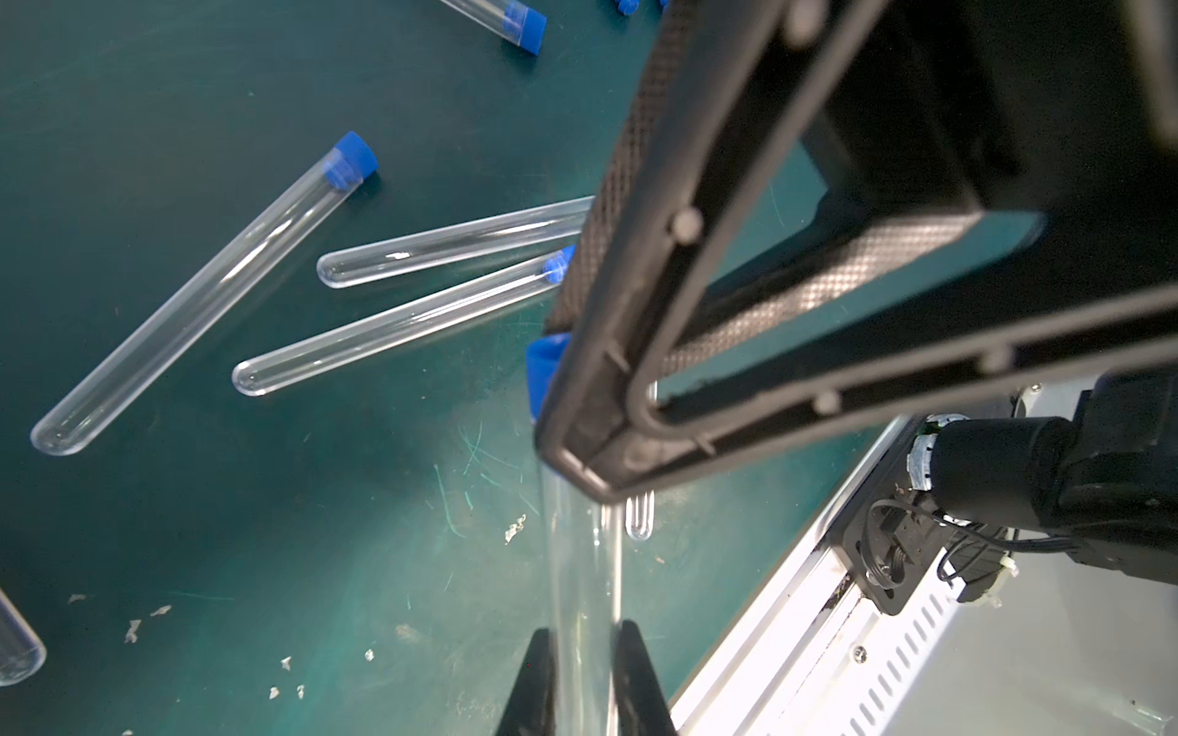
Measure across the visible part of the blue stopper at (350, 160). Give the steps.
Actual size: about 2.2 cm
Edge pixels: (328, 179), (368, 146)
Apparent size = sqrt((368 - 328)^2 + (179 - 146)^2) = 52 px
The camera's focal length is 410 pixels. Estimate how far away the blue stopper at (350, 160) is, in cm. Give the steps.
Distance = focal length * actual size / apparent size = 410 * 2.2 / 52 = 17.3 cm
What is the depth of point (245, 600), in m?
0.165
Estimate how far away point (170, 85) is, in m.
0.165
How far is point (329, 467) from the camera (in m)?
0.177
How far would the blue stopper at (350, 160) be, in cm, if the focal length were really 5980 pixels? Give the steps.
Distance = focal length * actual size / apparent size = 5980 * 2.2 / 52 = 253.0 cm
